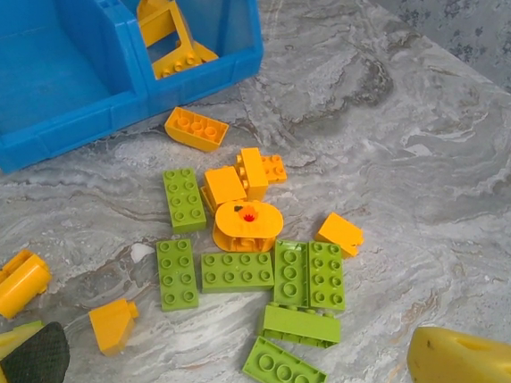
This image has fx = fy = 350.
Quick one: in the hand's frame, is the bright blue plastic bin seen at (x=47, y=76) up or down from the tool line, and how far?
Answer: You need 1.7 inches up.
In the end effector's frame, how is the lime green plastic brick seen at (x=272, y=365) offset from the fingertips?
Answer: Go 1.3 inches to the right, 6.4 inches down and 5.4 inches forward.
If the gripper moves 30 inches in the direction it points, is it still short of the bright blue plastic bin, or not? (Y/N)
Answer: N
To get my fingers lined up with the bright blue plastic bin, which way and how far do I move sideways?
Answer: It's 8.8 inches to the left.
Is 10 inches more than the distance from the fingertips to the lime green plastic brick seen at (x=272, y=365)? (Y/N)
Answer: Y
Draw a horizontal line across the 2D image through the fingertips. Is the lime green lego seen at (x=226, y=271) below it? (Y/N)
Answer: N.
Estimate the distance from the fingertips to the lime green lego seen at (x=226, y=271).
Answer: roughly 8.4 inches
